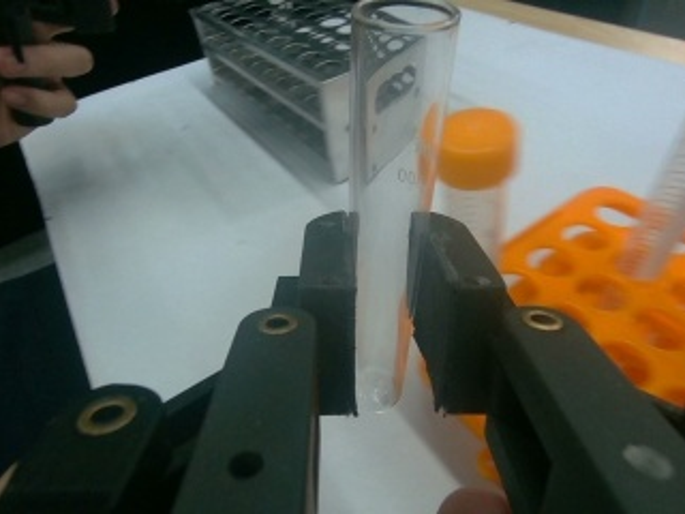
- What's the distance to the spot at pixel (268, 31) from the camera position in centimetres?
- 35.6 cm.
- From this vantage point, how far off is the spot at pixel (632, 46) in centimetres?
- 47.2 cm.
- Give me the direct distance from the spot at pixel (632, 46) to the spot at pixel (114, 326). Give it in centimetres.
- 54.0 cm.
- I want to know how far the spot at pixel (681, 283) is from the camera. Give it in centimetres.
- 17.2 cm.
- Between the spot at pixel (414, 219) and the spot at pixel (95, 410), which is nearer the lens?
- The spot at pixel (95, 410).
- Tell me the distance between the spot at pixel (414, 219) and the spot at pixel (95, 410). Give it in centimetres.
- 5.8 cm.
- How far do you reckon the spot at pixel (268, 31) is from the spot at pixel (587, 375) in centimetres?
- 36.2 cm.
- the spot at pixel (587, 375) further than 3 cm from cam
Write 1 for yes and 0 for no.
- 1
